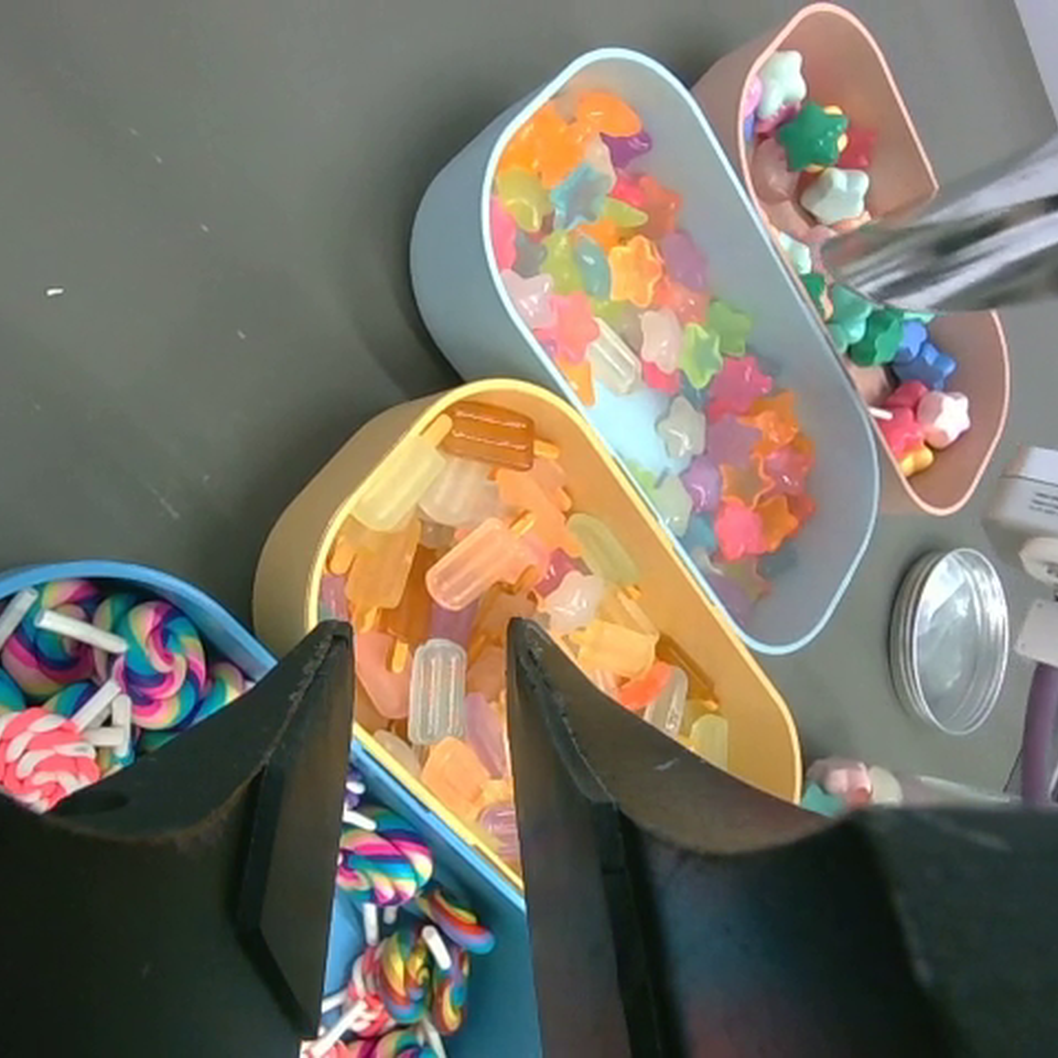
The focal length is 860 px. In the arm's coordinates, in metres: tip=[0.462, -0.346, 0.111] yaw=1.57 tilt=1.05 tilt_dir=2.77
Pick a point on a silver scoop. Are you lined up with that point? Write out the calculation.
Silver scoop: at (1015, 232)
Going straight down, the gripper lands at: (273, 627)
Error right in the picture: about 0.149 m
Error up in the picture: about 0.096 m
Picture right, in the arm's axes = (cos(yaw), sin(yaw)) = (cos(1.57), sin(1.57)) = (0.001, 1.000)
Picture up, in the arm's axes = (-sin(yaw), cos(yaw)) = (-1.000, 0.001)
Move = error right * picture right + error up * picture up = 0.149 * (0.001, 1.000) + 0.096 * (-1.000, 0.001) = (-0.096, 0.149) m
Goal = tip + move = (0.462, -0.346) + (-0.096, 0.149) = (0.366, -0.197) m
Length of the move = sqrt((-0.096)^2 + 0.149^2) = 0.177 m
Lined up (within 0.02 m)? 0.177 >= 0.02, so no
